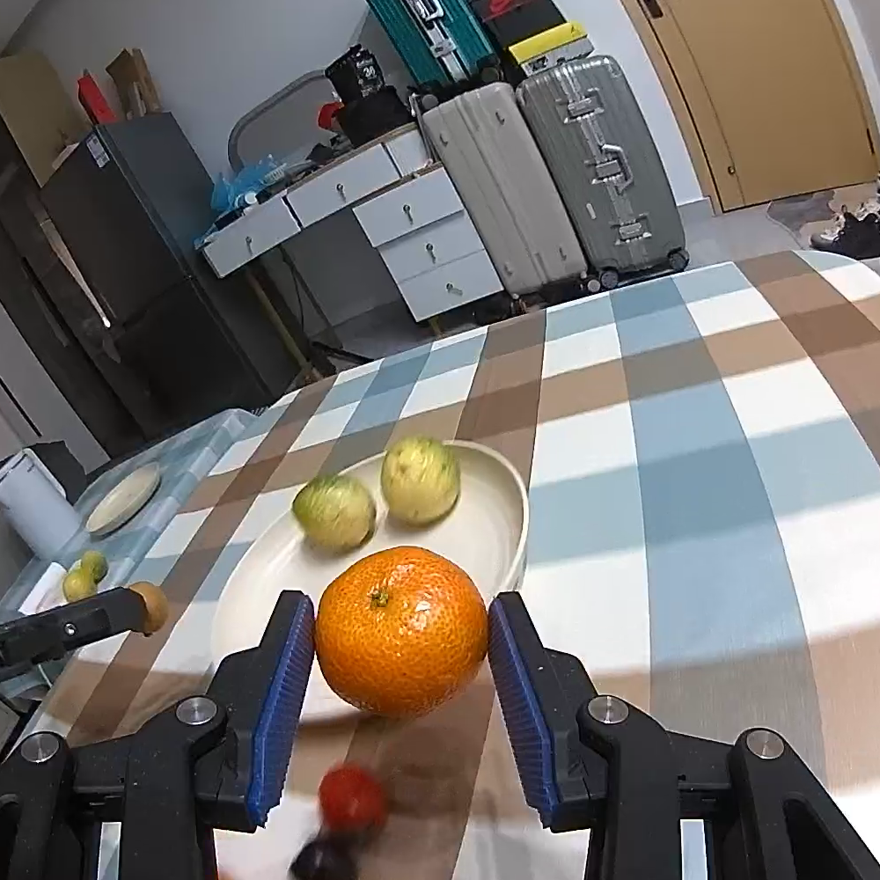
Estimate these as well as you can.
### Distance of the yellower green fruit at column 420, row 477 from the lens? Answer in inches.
11.8 in

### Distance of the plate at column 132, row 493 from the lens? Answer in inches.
37.7 in

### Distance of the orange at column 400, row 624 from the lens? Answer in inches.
4.3 in

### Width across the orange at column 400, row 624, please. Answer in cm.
4.0 cm

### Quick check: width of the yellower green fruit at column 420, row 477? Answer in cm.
4.5 cm

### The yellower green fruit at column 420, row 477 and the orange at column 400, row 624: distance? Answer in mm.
191 mm

